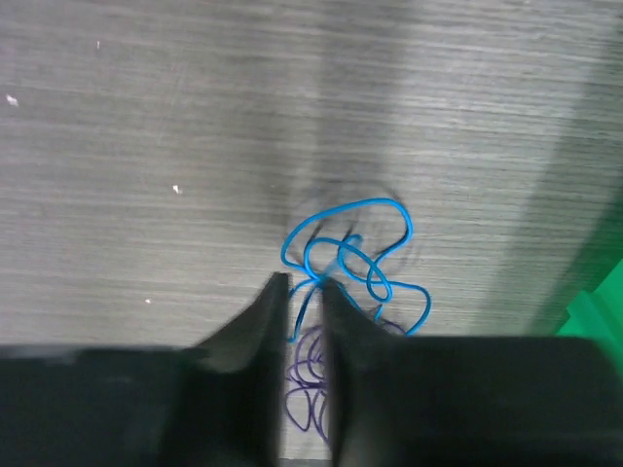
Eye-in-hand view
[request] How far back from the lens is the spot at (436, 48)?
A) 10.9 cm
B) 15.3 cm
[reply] A)
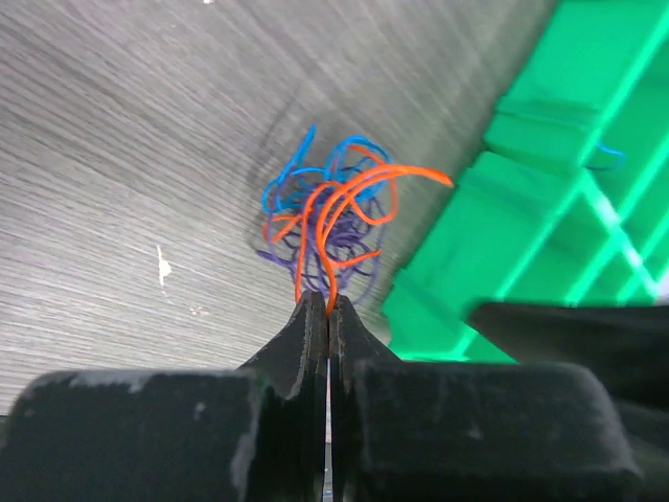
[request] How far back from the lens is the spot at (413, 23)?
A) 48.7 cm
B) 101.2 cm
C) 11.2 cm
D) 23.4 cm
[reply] D)
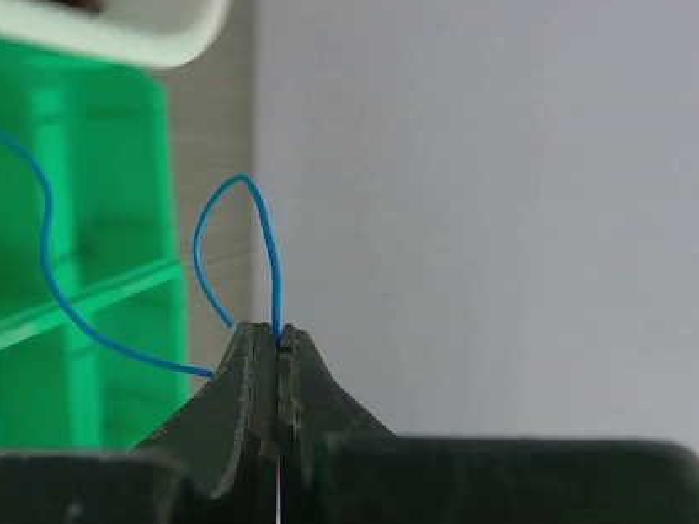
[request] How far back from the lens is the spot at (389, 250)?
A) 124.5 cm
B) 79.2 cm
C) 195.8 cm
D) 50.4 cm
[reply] B)
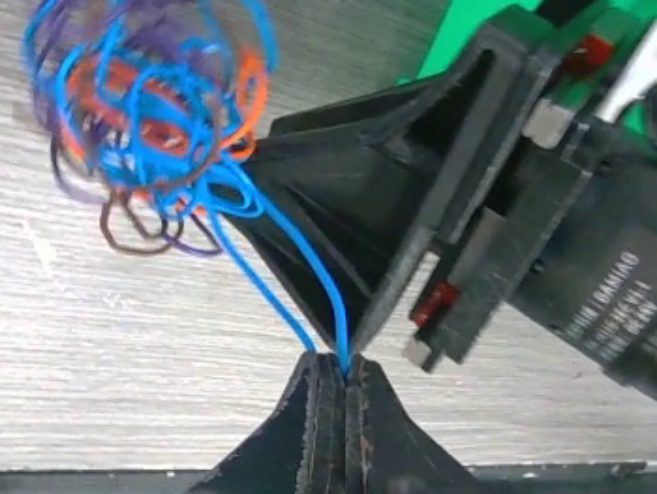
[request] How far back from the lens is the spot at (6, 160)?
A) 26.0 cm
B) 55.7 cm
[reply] A)
